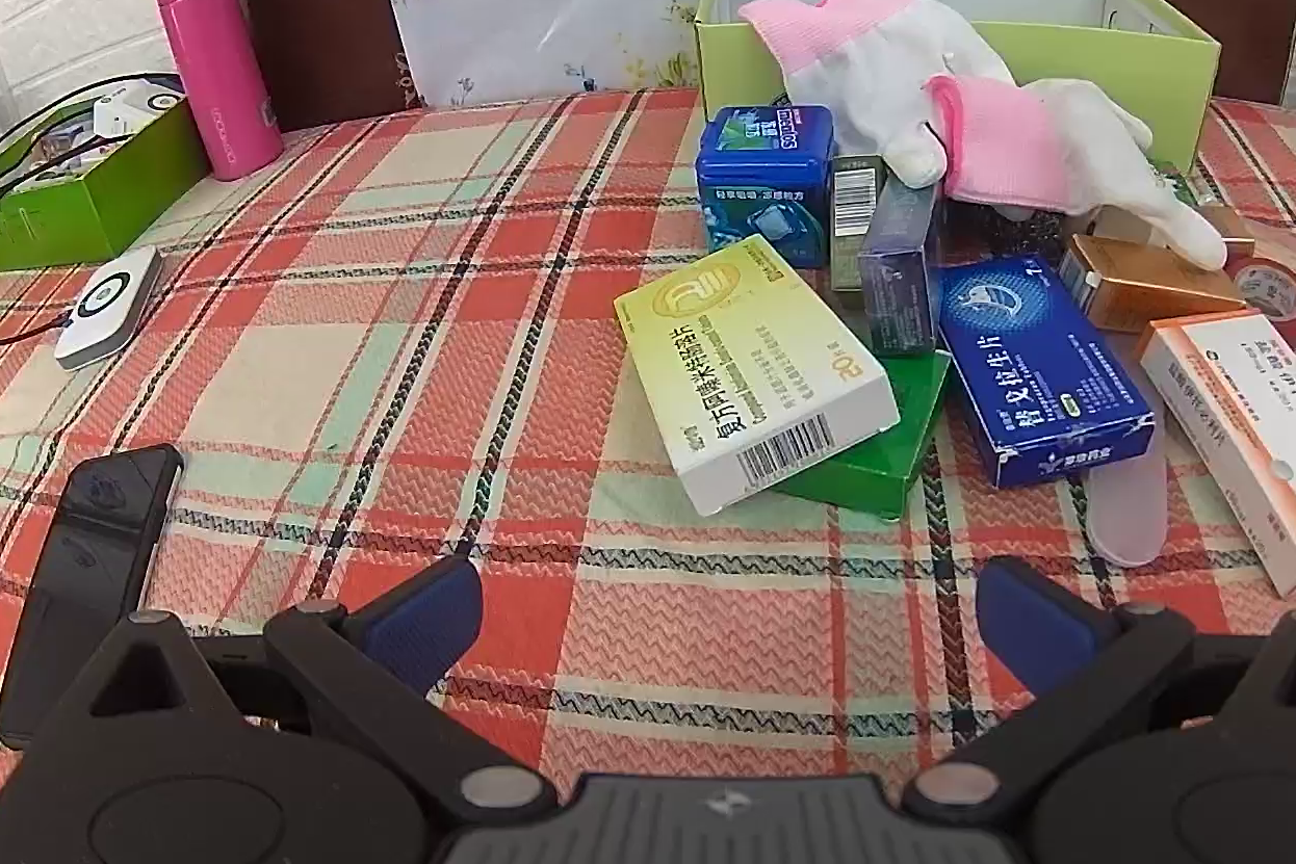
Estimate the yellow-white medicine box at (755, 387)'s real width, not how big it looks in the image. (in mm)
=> About 63 mm
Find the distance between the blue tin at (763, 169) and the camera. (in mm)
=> About 304 mm
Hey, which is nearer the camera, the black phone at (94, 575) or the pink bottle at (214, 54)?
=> The black phone
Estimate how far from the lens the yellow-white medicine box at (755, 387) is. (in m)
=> About 0.225 m
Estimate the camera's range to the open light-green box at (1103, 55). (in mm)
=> About 329 mm
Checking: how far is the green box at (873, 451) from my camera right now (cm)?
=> About 23.1 cm
